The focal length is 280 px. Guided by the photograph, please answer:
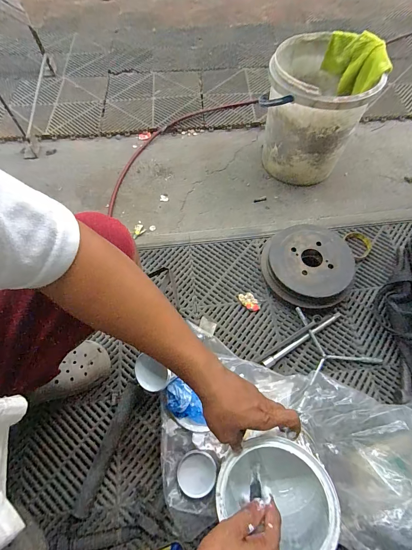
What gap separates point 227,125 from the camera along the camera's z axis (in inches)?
42.66

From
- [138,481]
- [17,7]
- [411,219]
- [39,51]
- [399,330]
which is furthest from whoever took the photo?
[39,51]

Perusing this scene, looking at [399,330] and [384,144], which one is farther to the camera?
[384,144]

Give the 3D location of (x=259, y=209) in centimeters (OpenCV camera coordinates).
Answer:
(17.4, -21.3, 90.7)

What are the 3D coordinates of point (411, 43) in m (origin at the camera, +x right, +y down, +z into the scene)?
(0.920, -1.034, 1.248)

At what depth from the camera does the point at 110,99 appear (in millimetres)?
1155

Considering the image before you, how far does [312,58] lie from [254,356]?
88.4cm

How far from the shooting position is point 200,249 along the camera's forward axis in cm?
82.1

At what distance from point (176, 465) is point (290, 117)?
2.898ft

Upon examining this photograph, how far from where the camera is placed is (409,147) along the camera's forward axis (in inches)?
38.98

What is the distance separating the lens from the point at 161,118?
108.1 cm

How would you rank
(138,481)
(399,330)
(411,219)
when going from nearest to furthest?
(138,481)
(399,330)
(411,219)

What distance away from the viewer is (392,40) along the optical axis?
1.244 m

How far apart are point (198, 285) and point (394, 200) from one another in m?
0.693

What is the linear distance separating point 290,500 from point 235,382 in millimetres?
308

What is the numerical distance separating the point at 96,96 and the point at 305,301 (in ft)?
3.770

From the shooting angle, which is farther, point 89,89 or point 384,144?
point 89,89

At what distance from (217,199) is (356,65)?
20.58 inches

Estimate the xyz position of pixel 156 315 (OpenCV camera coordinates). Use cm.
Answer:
(-5.5, 4.5, 31.0)

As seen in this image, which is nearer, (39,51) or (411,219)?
(411,219)

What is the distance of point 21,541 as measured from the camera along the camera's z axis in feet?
1.655

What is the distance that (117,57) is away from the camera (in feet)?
4.151

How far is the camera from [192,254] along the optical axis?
81.4cm
